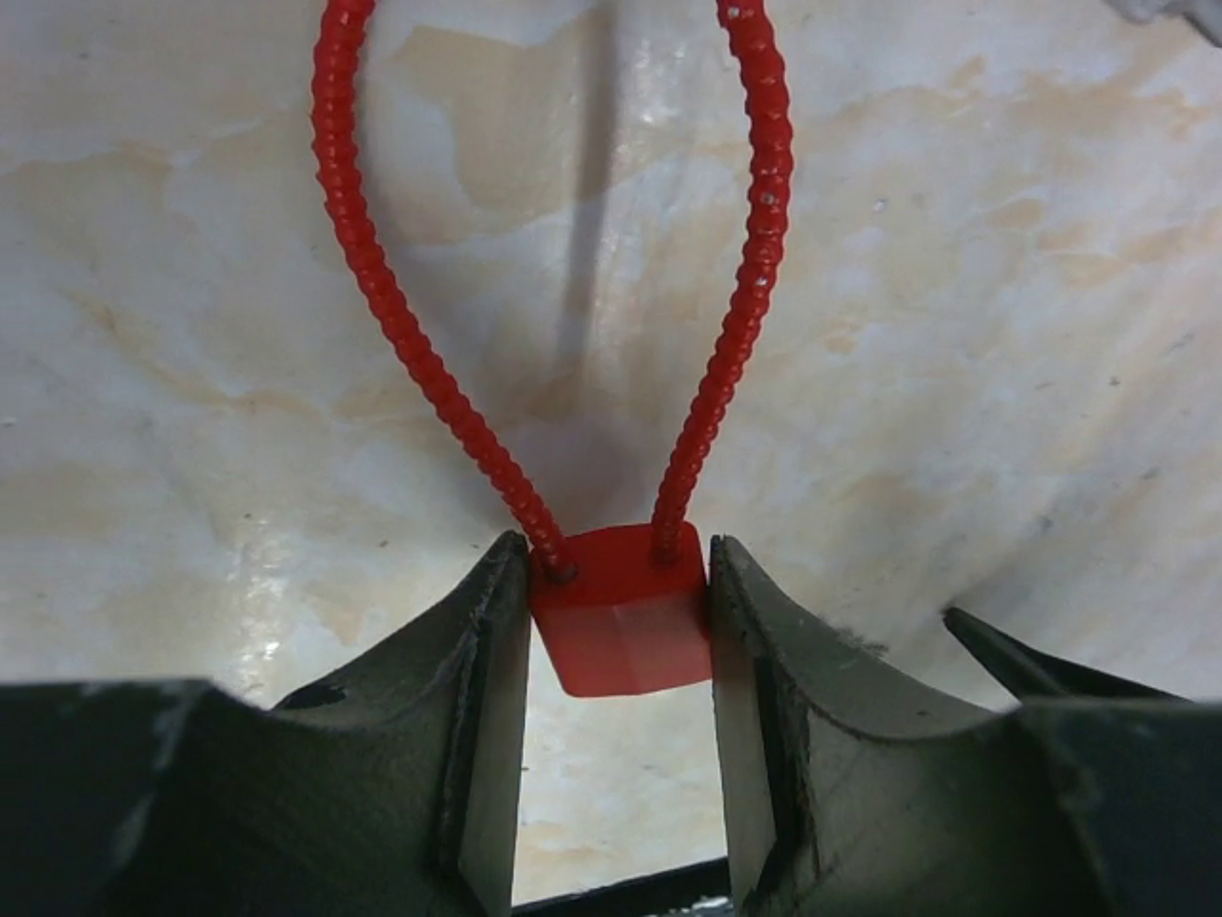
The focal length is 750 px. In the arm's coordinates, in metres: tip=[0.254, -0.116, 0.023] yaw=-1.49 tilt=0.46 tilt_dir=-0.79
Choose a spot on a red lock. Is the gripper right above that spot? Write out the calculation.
Red lock: pixel (625, 625)
Where the gripper would land: (625, 555)
Error right in the picture: about -0.007 m
Error up in the picture: about 0.001 m
Picture right, in the arm's axes = (cos(yaw), sin(yaw)) = (cos(-1.49), sin(-1.49)) = (0.081, -0.997)
Picture up, in the arm's axes = (-sin(yaw), cos(yaw)) = (0.997, 0.081)
Move = error right * picture right + error up * picture up = -0.007 * (0.081, -0.997) + 0.001 * (0.997, 0.081) = (0.000, 0.007) m
Goal = tip + move = (0.254, -0.116) + (0.000, 0.007) = (0.254, -0.109) m
Length of the move = sqrt(0.000^2 + 0.007^2) = 0.007 m
Lined up (within 0.02 m)? 0.007 < 0.02, so yes
